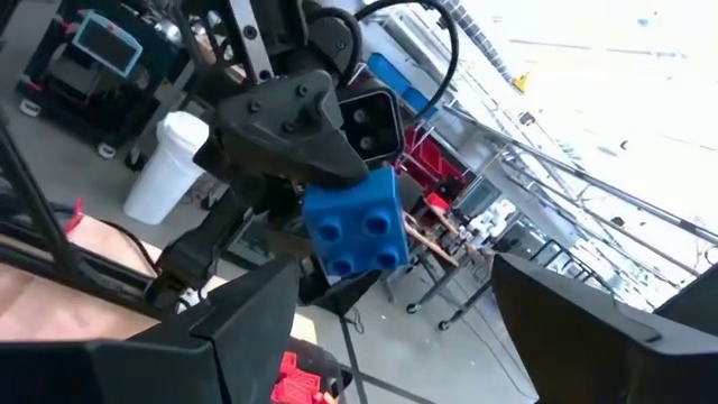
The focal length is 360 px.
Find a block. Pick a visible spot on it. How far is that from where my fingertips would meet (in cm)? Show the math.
Where the fingertips would meet: pixel (395, 265), depth ≈ 10.9 cm
Block: pixel (353, 229), depth ≈ 12.5 cm
Forward = object depth - fingertip depth = 12.5 - 10.9 = 1.6 cm
Right of the fingertips ≈ -1.3 cm
Down from the fingertips ≈ -1.0 cm
Distance = sqrt(forward^2 + right^2 + down^2) = sqrt(1.6^2 + (-1.3)^2 + (-1.0)^2) = 2.3 cm
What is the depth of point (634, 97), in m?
3.640
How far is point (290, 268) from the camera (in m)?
0.097
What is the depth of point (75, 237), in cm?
64.8
